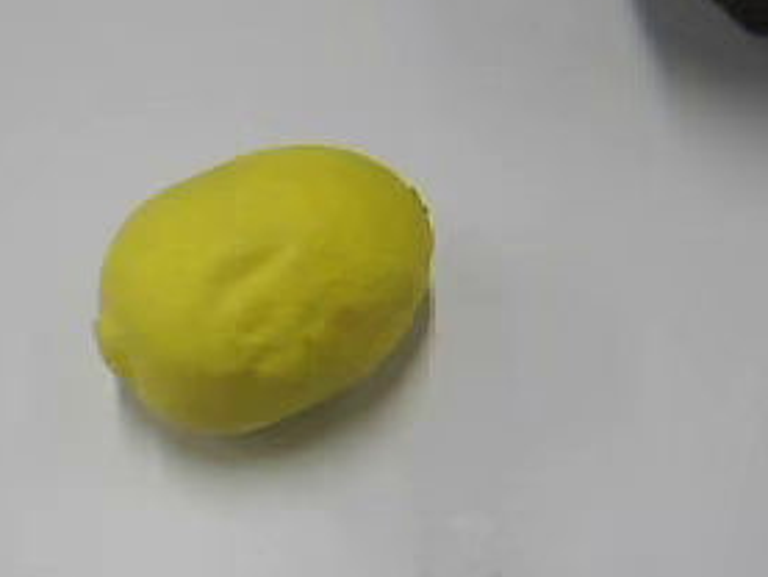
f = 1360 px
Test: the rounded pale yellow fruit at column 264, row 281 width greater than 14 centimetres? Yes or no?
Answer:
No.
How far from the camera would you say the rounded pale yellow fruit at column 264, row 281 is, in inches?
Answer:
12.0
